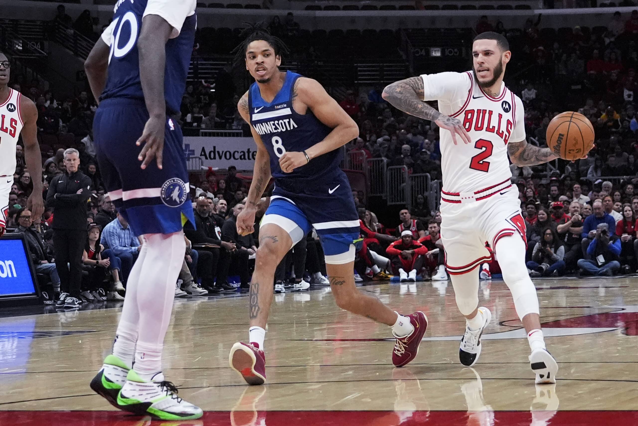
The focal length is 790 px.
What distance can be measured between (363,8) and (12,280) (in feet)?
73.7

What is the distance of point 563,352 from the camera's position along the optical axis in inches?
206

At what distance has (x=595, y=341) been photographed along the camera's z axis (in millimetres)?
5715

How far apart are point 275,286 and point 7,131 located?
732 centimetres

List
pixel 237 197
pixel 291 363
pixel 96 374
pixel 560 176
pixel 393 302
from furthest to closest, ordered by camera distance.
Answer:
pixel 560 176, pixel 237 197, pixel 393 302, pixel 291 363, pixel 96 374

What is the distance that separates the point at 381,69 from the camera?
28391mm

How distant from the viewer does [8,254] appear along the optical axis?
35.4 ft

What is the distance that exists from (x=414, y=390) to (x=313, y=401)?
589 mm

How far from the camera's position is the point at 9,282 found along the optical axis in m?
10.8

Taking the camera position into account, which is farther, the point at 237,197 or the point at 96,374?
the point at 237,197

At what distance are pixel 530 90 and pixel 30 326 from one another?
2231 centimetres

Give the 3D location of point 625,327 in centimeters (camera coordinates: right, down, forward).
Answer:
(256, 95, 661)

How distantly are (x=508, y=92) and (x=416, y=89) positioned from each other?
67 cm

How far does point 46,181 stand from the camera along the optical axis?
14320 millimetres

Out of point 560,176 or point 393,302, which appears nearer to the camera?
point 393,302

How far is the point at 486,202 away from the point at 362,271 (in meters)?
11.9

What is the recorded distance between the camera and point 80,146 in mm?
17875

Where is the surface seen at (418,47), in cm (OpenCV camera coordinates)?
(366, -607, 2902)

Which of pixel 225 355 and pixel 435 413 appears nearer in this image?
pixel 435 413

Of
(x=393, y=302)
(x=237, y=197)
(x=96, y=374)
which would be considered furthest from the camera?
(x=237, y=197)

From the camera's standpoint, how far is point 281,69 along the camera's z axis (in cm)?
2469

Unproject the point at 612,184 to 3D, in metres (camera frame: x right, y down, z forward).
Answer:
(7.50, -0.74, 20.19)

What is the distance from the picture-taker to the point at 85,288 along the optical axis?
12.3 m
